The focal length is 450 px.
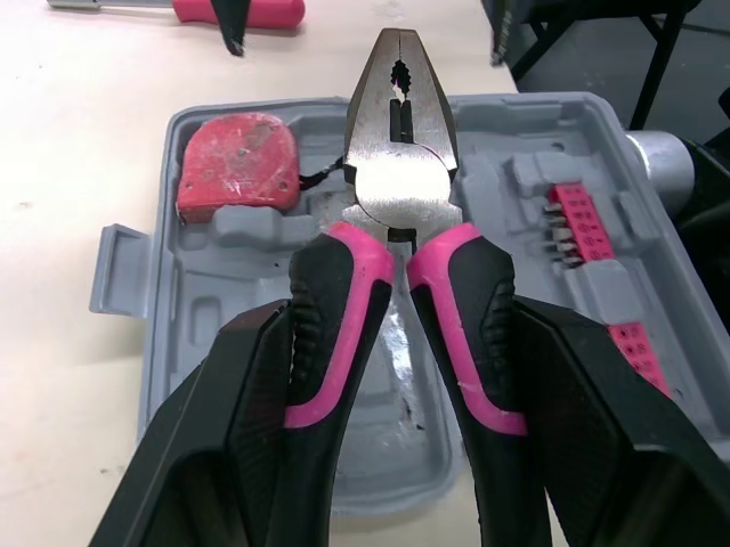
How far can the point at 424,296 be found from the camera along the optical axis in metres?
0.094

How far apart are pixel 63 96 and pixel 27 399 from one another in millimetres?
187

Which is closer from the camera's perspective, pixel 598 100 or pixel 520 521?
pixel 520 521

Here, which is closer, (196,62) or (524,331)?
(524,331)

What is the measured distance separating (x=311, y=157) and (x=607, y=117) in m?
0.169

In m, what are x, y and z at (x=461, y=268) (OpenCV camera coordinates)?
(0.021, -0.001, 0.093)

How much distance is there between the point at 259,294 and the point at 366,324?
12.2 cm

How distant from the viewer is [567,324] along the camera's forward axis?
7.4 centimetres

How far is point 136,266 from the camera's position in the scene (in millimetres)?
192

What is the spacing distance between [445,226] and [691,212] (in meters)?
0.325

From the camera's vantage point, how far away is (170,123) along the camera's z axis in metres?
0.233

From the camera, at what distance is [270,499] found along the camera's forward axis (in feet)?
0.247

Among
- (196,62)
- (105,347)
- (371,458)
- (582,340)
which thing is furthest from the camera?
(196,62)

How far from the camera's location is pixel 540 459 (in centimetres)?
7.6

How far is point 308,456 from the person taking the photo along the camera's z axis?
0.081 m

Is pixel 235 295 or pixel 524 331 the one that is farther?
pixel 235 295

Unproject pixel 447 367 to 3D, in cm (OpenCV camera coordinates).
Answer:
(1.7, 1.8, 8.8)

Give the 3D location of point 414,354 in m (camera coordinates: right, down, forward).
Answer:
(0.024, 0.035, 0.197)

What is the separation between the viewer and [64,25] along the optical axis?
0.303 metres

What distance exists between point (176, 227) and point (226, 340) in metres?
0.158

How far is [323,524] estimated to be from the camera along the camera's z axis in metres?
0.082

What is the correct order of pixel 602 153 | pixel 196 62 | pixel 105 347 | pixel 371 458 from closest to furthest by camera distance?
1. pixel 371 458
2. pixel 105 347
3. pixel 602 153
4. pixel 196 62

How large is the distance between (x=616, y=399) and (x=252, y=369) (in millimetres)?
52
